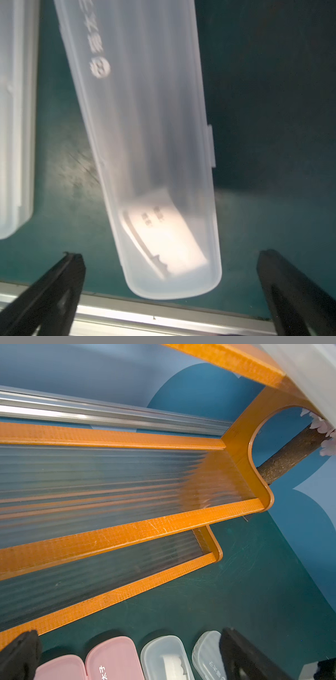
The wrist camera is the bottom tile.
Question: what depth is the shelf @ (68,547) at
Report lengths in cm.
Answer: 14.1 cm

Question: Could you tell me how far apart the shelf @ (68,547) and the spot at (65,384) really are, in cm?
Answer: 32.2 cm

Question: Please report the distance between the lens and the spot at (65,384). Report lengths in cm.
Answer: 32.4 cm

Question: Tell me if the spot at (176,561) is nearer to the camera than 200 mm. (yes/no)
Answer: no

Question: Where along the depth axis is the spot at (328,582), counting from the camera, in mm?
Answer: 631 mm

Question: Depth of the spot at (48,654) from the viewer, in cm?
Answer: 20.7 cm

